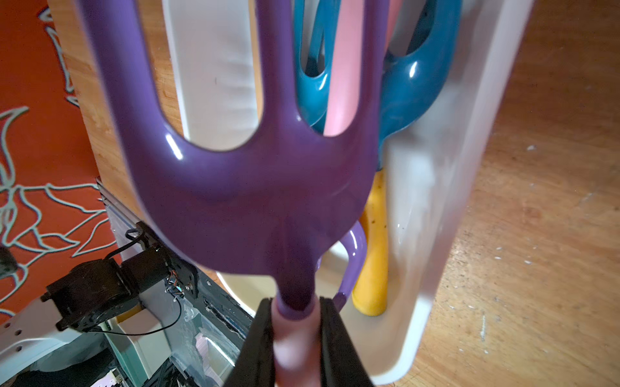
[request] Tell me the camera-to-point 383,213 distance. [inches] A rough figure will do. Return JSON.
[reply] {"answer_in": 5}
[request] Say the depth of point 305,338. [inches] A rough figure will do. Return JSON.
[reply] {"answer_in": 3}
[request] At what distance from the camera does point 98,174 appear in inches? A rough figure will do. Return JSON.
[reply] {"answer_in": 22}
